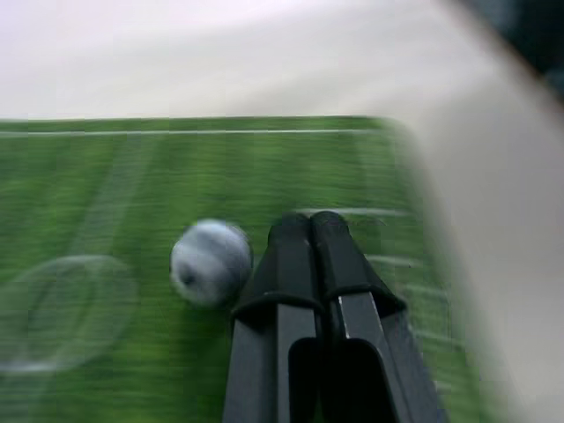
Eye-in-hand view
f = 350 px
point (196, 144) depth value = 0.151 meters
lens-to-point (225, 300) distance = 0.095 meters
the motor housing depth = Not visible
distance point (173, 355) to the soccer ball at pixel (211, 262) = 0.028 meters
